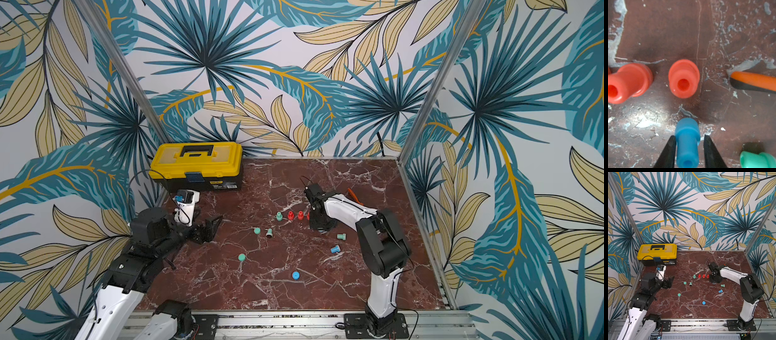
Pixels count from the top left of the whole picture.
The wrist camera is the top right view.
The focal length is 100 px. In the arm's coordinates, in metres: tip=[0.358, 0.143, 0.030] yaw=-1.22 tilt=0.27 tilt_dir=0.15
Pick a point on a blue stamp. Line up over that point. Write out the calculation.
Blue stamp: pixel (687, 150)
Going straight down, the gripper lands at: (690, 140)
Offset right in the image ≈ -0.003 m
Offset up in the image ≈ 0.006 m (measured in the arm's xy plane; from this camera angle, the point appears below the landing spot)
Image right, in the arm's axes = (cos(yaw), sin(yaw)) = (cos(-1.22), sin(-1.22)) = (0.344, -0.939)
Image up, in the arm's axes = (-sin(yaw), cos(yaw)) = (0.939, 0.344)
Move = offset right * image right + offset up * image up = -0.003 * (0.344, -0.939) + 0.006 * (0.939, 0.344) = (0.005, 0.005) m
Target = tip + move = (0.358, 0.143) + (0.005, 0.005) = (0.363, 0.148) m
Distance to move = sqrt(0.005^2 + 0.005^2) = 0.007 m
Already lined up (within 0.02 m)? 0.007 < 0.02, so yes
